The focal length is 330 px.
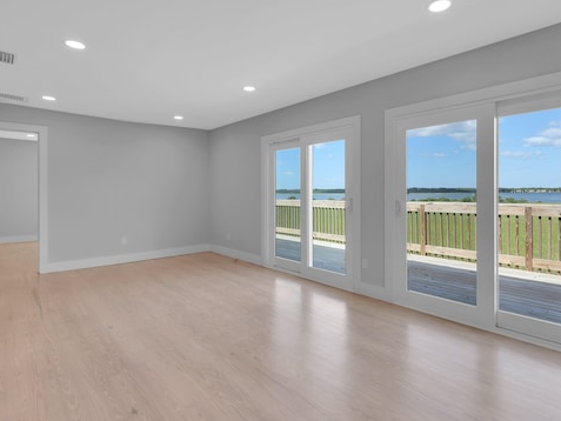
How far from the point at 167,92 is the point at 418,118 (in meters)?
3.01

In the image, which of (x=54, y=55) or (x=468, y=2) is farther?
(x=54, y=55)

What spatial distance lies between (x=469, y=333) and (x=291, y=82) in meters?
3.09

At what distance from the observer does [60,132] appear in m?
5.25

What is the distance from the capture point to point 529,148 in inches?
104

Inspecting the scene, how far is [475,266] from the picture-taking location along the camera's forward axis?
2.97 m

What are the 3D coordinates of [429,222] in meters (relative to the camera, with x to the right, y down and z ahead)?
(1.60, 0.13, 3.46)

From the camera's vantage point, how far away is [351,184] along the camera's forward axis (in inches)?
156

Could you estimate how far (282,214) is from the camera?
5.14 meters

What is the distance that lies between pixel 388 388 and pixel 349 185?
7.91 ft

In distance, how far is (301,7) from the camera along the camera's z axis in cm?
221

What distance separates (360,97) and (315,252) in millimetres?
2120

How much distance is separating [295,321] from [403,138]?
2.15m

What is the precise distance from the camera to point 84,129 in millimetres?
5448

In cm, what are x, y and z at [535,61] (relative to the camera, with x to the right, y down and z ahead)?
(199, -116, 244)

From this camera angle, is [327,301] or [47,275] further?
[47,275]

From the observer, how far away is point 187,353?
258cm

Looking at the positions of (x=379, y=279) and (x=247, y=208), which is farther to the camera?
(x=247, y=208)

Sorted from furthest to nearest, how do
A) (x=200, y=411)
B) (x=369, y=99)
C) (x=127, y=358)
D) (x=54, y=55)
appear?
1. (x=369, y=99)
2. (x=54, y=55)
3. (x=127, y=358)
4. (x=200, y=411)

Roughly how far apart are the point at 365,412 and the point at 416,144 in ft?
8.24

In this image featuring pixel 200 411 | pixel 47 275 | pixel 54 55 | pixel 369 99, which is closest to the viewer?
pixel 200 411

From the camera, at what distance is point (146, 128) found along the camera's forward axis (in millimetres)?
6046

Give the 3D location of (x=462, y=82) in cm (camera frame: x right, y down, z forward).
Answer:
(166, -116, 289)
